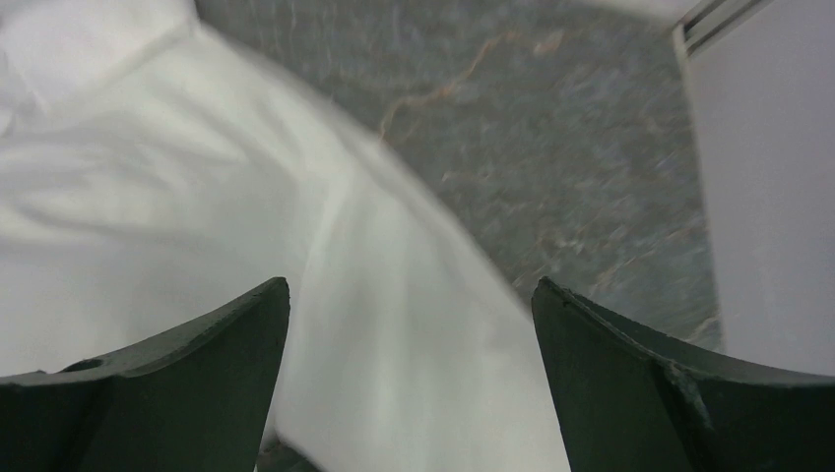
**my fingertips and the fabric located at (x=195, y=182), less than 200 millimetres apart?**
Yes

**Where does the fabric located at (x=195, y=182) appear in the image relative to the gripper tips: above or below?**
Above

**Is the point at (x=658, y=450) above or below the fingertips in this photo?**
Below

